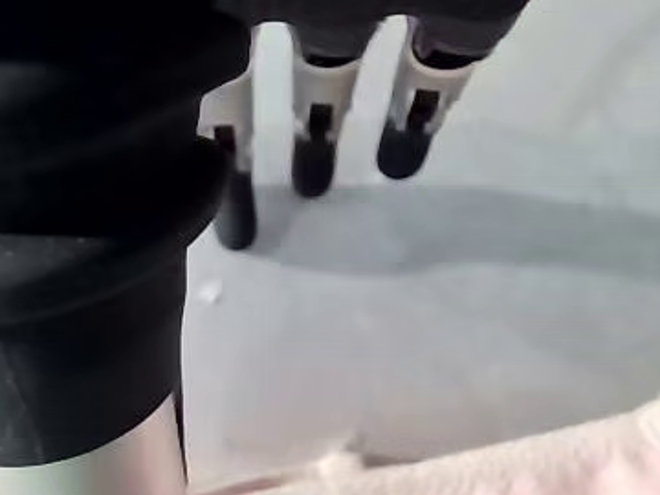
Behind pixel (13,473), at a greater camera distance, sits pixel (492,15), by 0.02 m.
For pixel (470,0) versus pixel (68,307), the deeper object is pixel (470,0).
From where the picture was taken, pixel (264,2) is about 0.07 m away.
